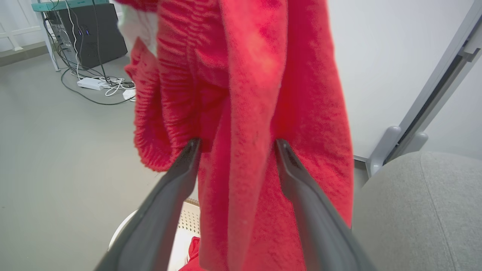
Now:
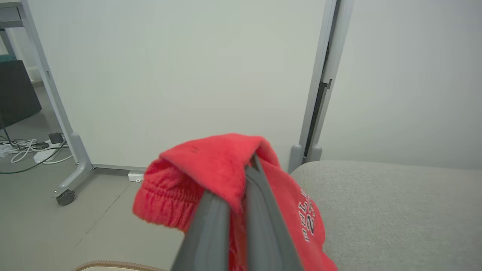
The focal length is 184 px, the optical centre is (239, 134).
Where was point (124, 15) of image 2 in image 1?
out of view
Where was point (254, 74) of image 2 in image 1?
[370, 28]
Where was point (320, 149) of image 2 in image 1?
[425, 138]
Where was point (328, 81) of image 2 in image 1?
[473, 51]
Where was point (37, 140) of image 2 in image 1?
[125, 80]
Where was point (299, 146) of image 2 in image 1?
[398, 128]
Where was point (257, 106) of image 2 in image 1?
[360, 70]
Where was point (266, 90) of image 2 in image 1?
[379, 52]
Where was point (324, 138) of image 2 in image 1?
[436, 125]
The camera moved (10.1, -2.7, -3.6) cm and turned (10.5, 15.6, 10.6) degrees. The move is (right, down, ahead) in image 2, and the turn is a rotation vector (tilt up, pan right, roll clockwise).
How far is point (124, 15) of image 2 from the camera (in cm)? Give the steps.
Same point in image 1: out of view, so can't triangulate
Estimated depth ≈ 55.3 cm
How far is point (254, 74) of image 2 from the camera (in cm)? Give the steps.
Same point in image 1: (370, 28)
Lens distortion: too large to triangulate
Estimated depth ≈ 61.3 cm
